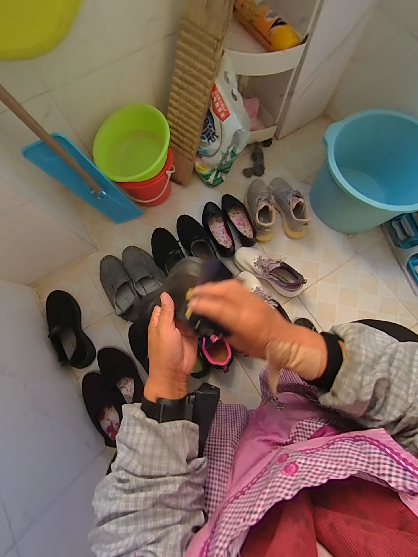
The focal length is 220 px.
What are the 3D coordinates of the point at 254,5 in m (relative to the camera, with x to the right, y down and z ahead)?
(0.127, -0.754, 0.614)

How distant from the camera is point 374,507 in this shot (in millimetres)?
193

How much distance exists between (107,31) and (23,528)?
1108mm

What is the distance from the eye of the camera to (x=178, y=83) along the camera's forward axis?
2.233 feet

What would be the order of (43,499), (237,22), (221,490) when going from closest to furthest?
(221,490), (43,499), (237,22)

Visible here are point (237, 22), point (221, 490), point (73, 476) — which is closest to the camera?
point (221, 490)

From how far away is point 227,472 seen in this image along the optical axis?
34.7cm

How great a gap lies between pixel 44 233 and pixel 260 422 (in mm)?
833

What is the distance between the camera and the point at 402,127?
78.7 centimetres

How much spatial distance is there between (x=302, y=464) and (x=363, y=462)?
6.4 cm

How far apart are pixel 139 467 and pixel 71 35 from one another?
0.918 metres

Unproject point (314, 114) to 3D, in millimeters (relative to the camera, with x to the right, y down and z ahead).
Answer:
(454, -701, 954)

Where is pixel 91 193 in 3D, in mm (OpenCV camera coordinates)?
(-358, -258, 678)

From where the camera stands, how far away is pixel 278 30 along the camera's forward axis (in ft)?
1.972

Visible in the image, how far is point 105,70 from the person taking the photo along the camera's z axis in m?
0.655

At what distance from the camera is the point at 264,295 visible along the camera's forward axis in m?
0.698

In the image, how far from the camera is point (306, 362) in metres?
0.285

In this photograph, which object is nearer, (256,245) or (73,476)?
(73,476)

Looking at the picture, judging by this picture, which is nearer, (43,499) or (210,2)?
(43,499)

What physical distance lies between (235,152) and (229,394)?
755mm

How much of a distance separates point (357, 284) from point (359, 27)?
2.657 ft

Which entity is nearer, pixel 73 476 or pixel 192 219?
pixel 73 476

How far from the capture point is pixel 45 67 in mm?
566
